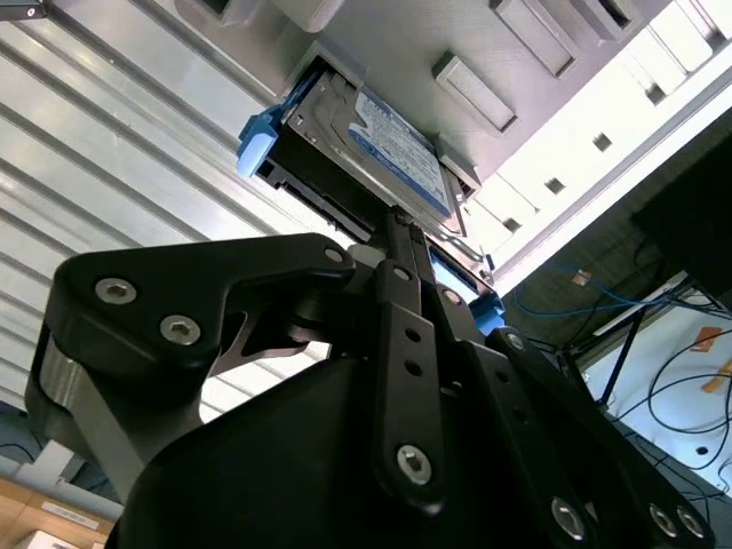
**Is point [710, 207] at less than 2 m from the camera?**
yes

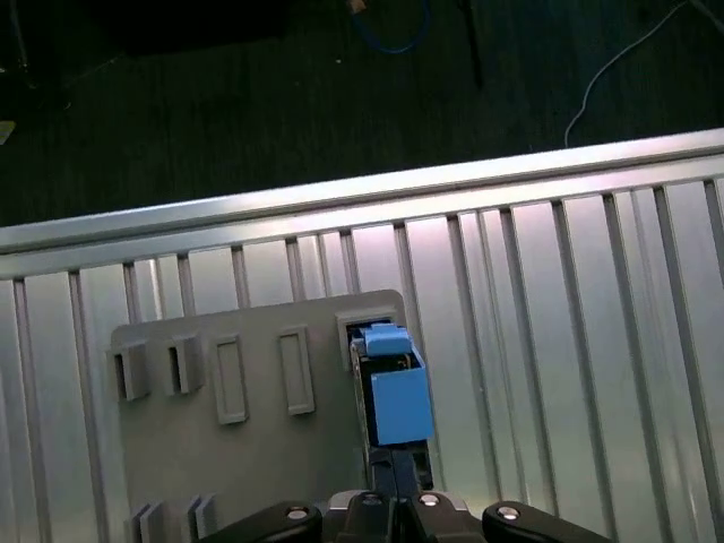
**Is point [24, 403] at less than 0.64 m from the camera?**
yes

